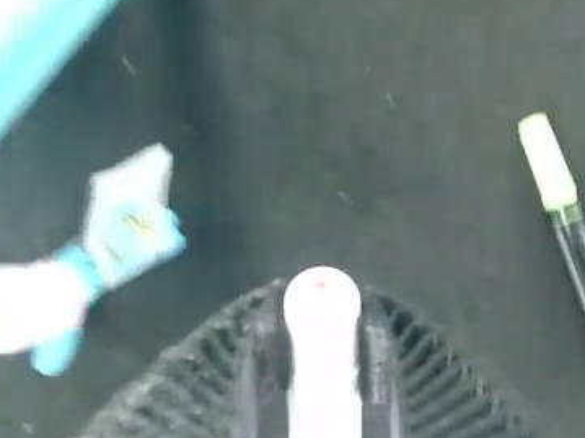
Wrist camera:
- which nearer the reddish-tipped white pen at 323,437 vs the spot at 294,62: The reddish-tipped white pen at 323,437
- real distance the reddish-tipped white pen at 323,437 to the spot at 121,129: 13.5 cm
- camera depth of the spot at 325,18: 23.1 cm
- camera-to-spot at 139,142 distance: 23.5 cm
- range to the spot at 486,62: 22.3 cm
